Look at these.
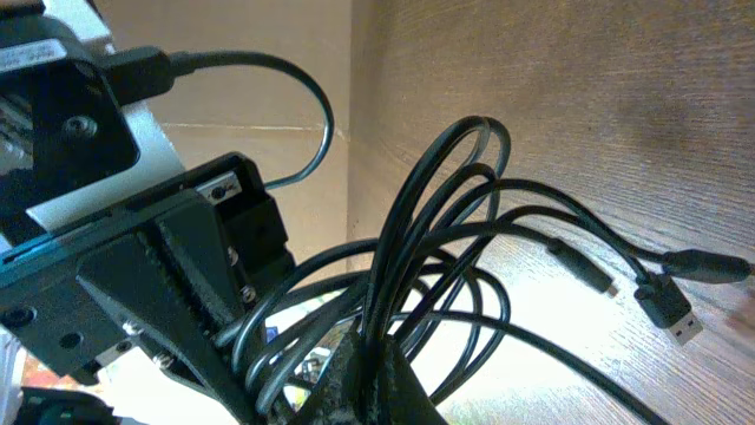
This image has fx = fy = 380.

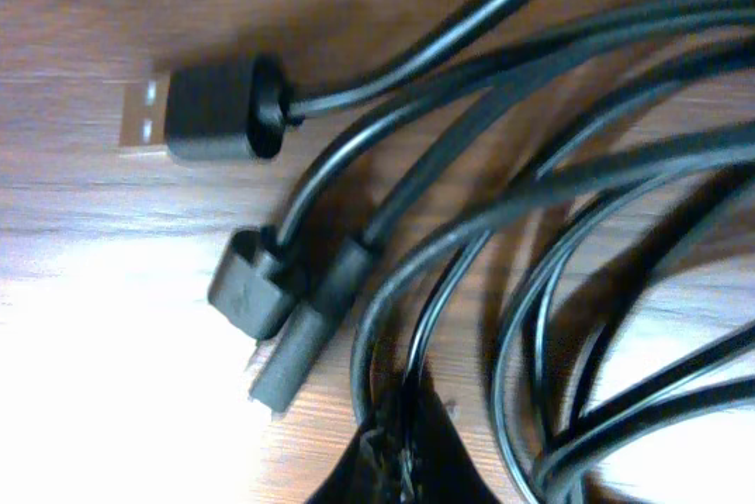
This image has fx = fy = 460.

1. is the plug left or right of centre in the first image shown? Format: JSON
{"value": "right"}
